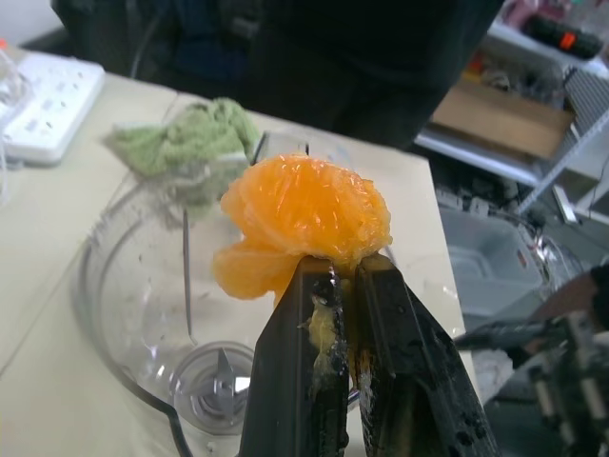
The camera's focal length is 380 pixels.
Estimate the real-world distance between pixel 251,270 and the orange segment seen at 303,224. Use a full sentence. Pixel 251,270 and the orange segment seen at 303,224 are 1.9 cm apart.
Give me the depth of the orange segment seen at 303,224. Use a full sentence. The distance between the lens and the orange segment seen at 303,224 is 8.9 cm.
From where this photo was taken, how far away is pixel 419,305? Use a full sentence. The camera sees pixel 419,305 at a depth of 7.3 cm.
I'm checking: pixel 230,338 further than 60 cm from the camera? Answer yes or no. No.
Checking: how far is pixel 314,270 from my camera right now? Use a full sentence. From the lens, pixel 314,270 is about 8.0 cm away.
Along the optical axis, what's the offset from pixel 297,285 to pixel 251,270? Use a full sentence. Subtracting the depth of pixel 297,285 from that of pixel 251,270 gives 2.0 cm.
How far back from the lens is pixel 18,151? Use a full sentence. The camera is separated from pixel 18,151 by 36.9 cm.
